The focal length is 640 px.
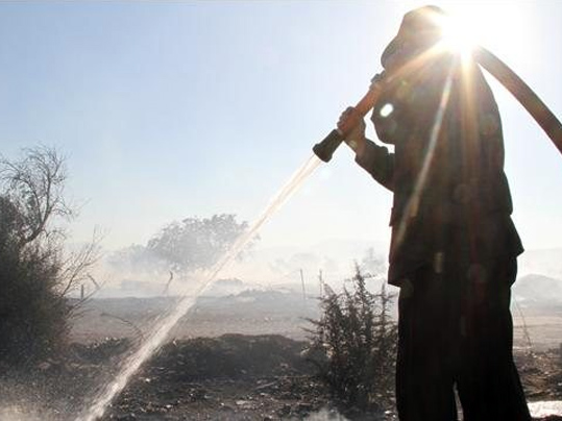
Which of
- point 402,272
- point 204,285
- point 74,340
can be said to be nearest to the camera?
point 402,272

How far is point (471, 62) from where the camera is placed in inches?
90.0

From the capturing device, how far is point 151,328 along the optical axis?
732 inches

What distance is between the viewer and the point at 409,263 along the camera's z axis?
2177 mm

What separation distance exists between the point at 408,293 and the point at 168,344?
10610mm

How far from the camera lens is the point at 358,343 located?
8.15 meters

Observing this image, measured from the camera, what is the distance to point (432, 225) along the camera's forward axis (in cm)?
219

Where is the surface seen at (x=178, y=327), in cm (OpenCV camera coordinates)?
(-369, 425, 2316)

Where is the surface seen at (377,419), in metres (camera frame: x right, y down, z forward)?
(1.13, 2.44, 7.38)

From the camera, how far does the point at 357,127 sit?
256cm

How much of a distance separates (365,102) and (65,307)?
31.8 feet

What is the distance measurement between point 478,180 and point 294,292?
6660 cm

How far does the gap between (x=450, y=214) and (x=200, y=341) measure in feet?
35.7

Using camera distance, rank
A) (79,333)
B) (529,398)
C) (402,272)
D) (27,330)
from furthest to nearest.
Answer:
1. (79,333)
2. (27,330)
3. (529,398)
4. (402,272)

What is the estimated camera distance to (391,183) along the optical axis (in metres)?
2.56

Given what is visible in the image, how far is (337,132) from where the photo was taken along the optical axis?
2.58 metres

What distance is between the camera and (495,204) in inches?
85.6

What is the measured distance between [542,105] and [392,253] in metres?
0.77

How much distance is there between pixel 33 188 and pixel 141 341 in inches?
165

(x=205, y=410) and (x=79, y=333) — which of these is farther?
(x=79, y=333)

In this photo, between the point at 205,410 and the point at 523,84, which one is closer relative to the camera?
the point at 523,84

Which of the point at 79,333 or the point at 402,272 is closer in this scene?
the point at 402,272

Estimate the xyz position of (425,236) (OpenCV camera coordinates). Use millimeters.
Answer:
(502, 88, 2185)
